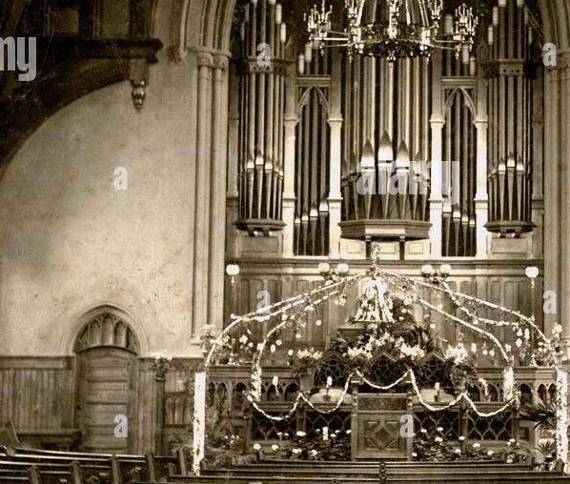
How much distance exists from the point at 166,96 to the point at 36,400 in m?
4.70

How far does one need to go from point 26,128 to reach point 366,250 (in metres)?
5.29

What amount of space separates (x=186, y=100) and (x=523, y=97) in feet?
16.9

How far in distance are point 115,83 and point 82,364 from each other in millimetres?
4098

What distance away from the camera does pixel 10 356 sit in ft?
60.3

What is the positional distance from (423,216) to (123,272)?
4.47 metres

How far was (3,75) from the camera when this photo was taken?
17473 mm

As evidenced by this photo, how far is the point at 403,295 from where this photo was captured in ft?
58.3

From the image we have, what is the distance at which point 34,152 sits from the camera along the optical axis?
61.1ft

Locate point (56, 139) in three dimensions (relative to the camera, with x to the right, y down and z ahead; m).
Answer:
(-3.26, -1.47, 18.71)

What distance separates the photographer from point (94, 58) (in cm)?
1856

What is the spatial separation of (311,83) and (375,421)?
7326 mm

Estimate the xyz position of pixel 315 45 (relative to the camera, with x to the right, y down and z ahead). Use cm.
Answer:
(46, -294, 1908)

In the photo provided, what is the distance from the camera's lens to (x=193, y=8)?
61.8 ft

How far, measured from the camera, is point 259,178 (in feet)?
63.9

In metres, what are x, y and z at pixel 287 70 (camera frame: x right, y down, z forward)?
(0.04, -2.66, 19.91)

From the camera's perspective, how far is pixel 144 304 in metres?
18.6

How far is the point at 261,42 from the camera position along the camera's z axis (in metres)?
19.6
